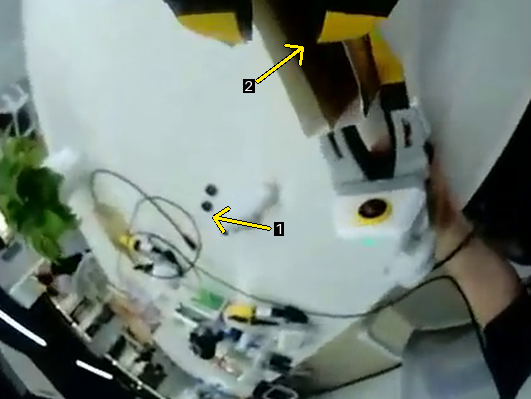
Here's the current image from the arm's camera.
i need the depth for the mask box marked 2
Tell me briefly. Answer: Approximately 112 mm.
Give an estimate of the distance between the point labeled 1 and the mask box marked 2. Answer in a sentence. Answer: It's about 435 mm.
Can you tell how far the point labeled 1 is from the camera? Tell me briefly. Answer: Depth: 520 mm.
